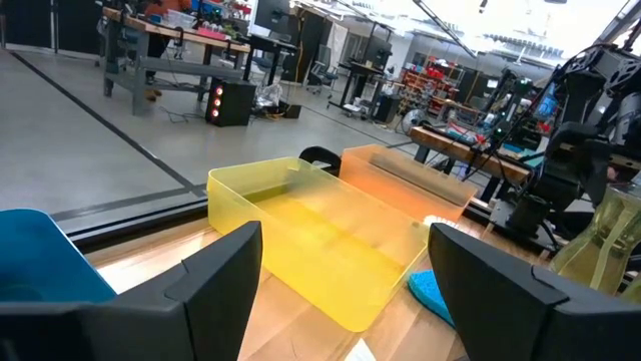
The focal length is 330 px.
Looking at the point at 613,16 and the point at 267,235, what sits nearer the lens is the point at 267,235.
Looking at the point at 74,82 and the point at 367,72, what sits nearer the lens is the point at 74,82.
The estimated depth of the point at 241,90 from the camera is 3.4 metres.
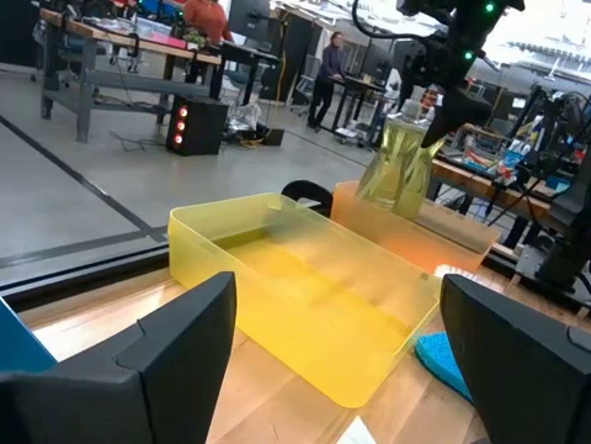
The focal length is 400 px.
Looking at the point at 235,38 and the point at 42,368, what sits nearer the lens is the point at 42,368.
Looking at the point at 351,112 and the point at 145,210, what sits nearer the lens is the point at 145,210.
The estimated depth of the point at 458,74 from the camera is 0.5 metres.
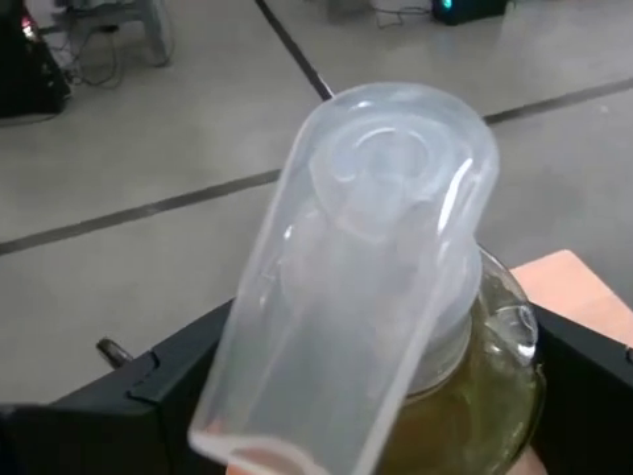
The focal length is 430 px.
Looking at the point at 371,388 and the point at 27,177, what sits nearer the lens is the point at 371,388.
Looking at the point at 542,210 and the point at 340,61, what sits nearer the lens is the point at 542,210.
The estimated depth of the point at 202,61 from the camera is 2.6 metres.
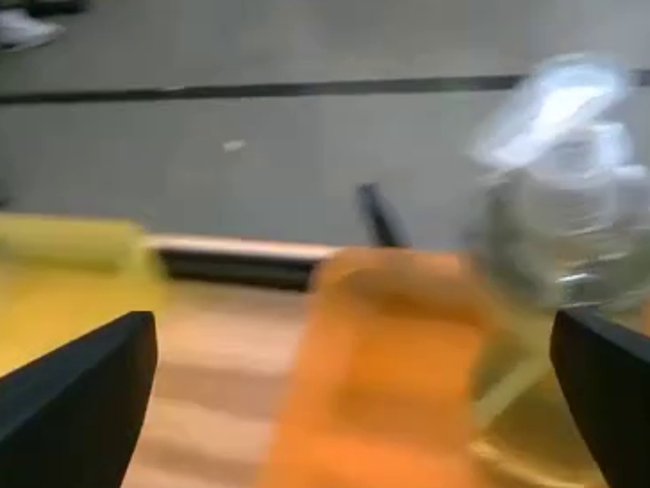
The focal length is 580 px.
Looking at the point at 8,204 and the point at 361,174, what sits nearer the lens is the point at 361,174.
Looking at the point at 111,387 and the point at 300,170, what sits nearer the lens is the point at 111,387.
The estimated depth of the point at 293,313 from the camera is 0.4 metres.
